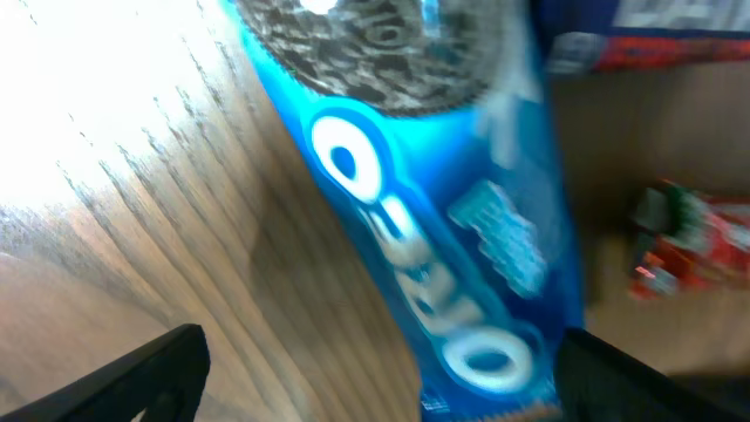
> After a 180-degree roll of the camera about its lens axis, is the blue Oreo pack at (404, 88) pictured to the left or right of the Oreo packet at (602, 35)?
right
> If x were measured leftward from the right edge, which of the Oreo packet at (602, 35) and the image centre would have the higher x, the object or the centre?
the centre
